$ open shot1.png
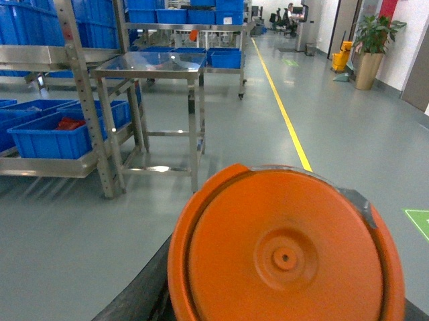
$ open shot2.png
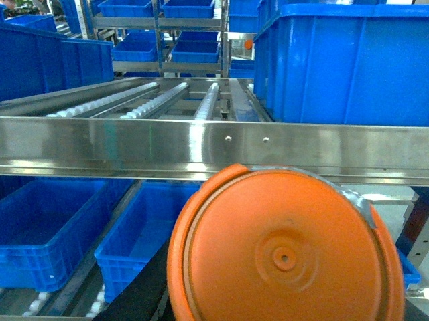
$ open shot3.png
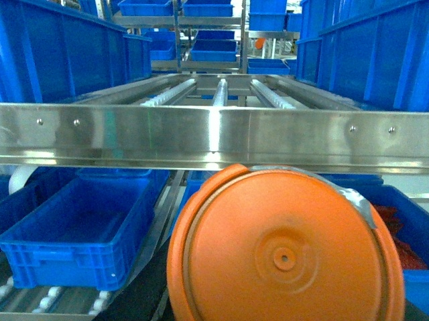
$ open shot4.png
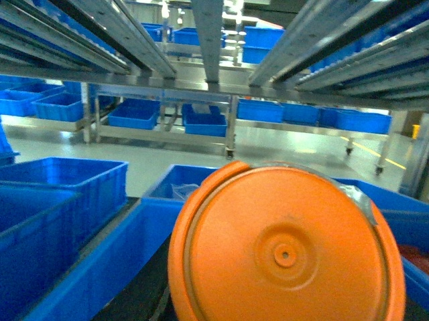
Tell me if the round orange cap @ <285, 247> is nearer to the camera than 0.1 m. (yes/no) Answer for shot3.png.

yes

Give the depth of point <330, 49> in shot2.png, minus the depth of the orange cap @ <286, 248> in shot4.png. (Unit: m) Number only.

0.29

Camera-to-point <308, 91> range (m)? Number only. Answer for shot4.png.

0.87

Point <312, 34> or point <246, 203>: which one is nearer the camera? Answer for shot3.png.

point <246, 203>

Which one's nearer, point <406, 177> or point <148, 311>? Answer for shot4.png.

point <148, 311>

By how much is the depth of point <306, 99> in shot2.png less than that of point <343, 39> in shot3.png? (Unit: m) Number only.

0.24

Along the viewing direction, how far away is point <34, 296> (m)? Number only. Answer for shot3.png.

0.75

